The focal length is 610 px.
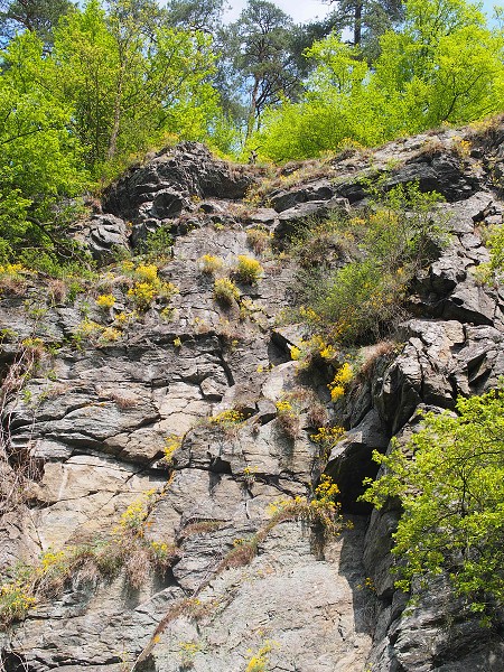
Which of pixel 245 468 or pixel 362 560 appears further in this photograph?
pixel 245 468

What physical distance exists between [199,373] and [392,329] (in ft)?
12.3

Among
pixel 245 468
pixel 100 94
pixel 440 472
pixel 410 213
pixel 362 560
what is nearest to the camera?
pixel 440 472

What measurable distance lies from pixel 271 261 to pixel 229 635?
373 inches

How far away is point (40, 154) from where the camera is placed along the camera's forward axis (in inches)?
590

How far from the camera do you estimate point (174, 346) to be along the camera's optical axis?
1231cm

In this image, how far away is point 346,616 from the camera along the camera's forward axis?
7234mm

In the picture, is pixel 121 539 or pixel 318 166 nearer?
pixel 121 539

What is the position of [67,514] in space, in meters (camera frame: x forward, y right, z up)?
(9.82, -2.94, -2.85)

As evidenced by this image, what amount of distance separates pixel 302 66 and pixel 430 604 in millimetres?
28172

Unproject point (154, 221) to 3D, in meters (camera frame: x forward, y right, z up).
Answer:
(15.99, -2.55, 2.99)

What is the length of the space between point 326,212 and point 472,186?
353 cm

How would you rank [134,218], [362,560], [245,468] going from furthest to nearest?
[134,218] → [245,468] → [362,560]

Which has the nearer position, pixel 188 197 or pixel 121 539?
pixel 121 539

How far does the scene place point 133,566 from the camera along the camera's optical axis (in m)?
8.82

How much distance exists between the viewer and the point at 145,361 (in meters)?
12.0

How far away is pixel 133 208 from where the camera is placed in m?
16.6

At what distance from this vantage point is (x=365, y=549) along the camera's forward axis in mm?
7891

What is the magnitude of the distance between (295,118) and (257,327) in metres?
11.9

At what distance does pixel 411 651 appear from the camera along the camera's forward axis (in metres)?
5.79

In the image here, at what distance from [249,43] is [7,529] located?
1044 inches

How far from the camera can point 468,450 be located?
19.0 feet

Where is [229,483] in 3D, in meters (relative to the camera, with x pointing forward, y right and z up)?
(9.77, -0.36, -2.34)
